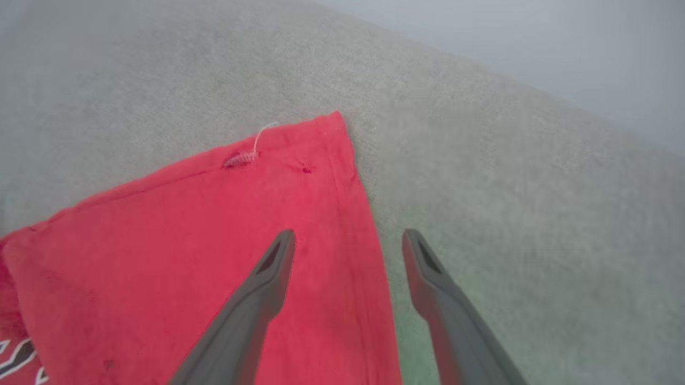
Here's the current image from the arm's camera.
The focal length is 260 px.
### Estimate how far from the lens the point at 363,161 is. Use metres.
around 0.181 metres

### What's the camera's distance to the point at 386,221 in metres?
around 0.164 metres

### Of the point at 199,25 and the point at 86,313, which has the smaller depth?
the point at 86,313

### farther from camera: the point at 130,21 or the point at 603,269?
the point at 130,21

